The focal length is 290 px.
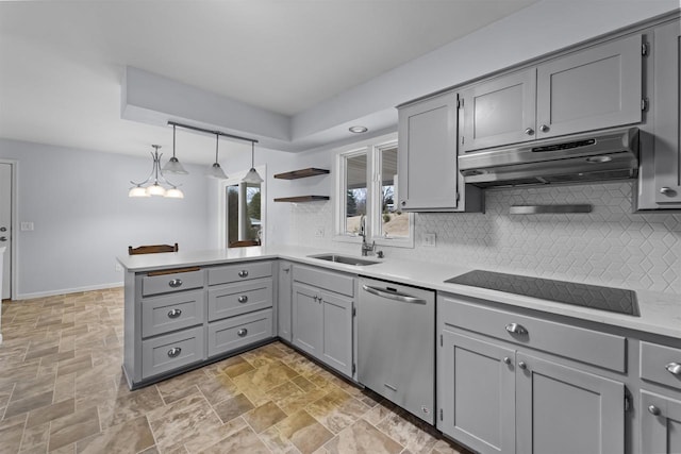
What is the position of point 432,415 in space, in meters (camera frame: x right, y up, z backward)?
(0.55, -1.12, -1.73)

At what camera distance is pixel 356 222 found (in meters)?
3.31

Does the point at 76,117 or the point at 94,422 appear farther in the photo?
the point at 76,117

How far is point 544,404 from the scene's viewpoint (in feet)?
4.33

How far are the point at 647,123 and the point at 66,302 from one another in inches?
258

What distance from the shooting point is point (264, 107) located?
3.24 meters

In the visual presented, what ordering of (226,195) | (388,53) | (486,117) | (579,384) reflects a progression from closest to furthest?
(579,384) → (486,117) → (388,53) → (226,195)

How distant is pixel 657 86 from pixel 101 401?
372 cm

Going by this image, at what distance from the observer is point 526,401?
4.49 ft

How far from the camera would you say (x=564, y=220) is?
5.96ft

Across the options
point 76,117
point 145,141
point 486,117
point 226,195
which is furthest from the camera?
point 226,195

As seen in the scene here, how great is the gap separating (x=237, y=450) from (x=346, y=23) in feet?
8.73

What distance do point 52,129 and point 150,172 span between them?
1.75m

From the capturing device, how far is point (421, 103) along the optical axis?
215cm

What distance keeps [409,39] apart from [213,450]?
2.86 metres

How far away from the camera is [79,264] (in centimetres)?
501

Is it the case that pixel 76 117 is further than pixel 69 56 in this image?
Yes

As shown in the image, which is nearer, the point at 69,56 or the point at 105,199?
the point at 69,56

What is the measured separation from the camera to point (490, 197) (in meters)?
2.13

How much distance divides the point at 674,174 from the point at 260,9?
2.28 m

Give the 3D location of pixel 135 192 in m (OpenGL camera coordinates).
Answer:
(-3.11, 0.52, -4.42)

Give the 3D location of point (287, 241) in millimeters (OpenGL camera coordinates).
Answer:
(-761, -215, -4199)

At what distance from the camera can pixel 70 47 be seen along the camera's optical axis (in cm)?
209
